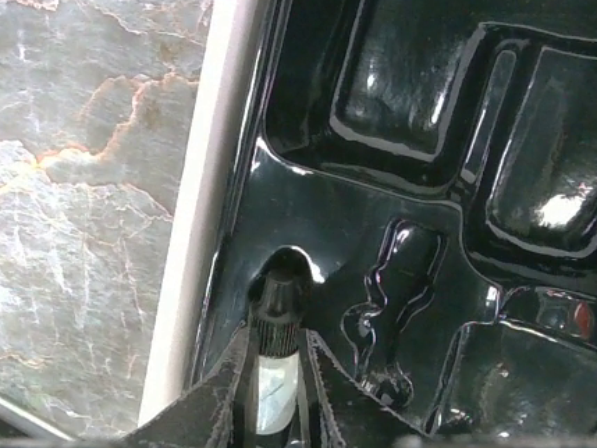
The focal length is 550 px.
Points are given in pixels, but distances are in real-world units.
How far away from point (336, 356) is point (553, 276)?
6.5 cm

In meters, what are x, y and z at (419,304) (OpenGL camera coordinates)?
(0.032, -0.021, -0.143)

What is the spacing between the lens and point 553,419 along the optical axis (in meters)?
0.14

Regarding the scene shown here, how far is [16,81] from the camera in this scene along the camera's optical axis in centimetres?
23.6

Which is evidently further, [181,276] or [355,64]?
[355,64]

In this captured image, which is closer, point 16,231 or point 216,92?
point 216,92

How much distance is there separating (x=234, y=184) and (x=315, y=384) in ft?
0.21

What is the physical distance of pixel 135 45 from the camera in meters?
0.21

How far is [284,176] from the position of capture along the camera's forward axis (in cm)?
14.8

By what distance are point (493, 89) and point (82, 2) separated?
0.16 meters

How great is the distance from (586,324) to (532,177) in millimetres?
45

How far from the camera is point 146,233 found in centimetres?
22.6

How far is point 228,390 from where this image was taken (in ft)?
0.33

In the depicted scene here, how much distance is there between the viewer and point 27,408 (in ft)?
0.86

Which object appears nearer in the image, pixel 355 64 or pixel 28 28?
pixel 355 64

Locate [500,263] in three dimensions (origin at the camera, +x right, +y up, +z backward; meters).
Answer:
(0.053, -0.011, -0.143)

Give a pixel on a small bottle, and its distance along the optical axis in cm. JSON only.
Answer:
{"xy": [280, 301], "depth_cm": 14.6}

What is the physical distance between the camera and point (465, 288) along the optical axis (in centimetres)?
14.1
